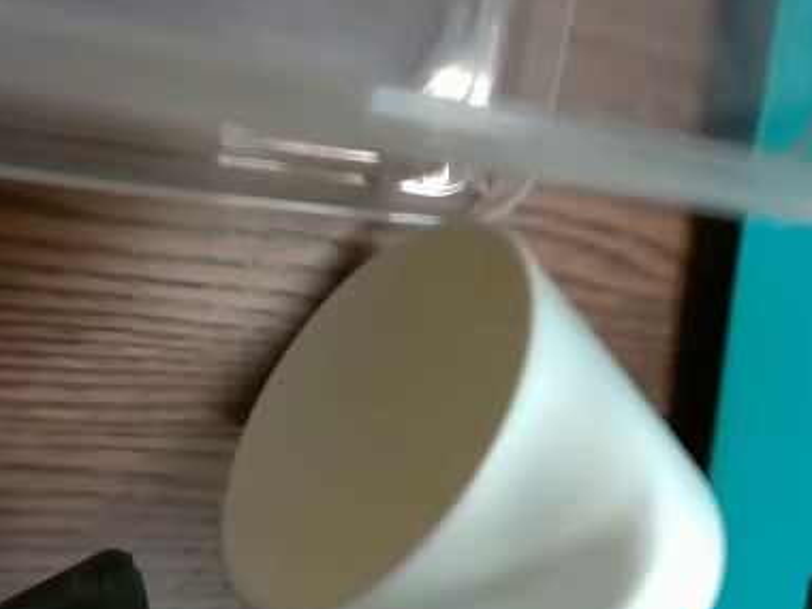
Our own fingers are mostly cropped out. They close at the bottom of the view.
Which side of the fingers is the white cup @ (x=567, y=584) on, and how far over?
The lateral shift required before the jaws line up with the white cup @ (x=567, y=584) is 1.5cm to the right.
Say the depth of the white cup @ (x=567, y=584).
The distance between the camera and the white cup @ (x=567, y=584) comes out to 10.9cm.
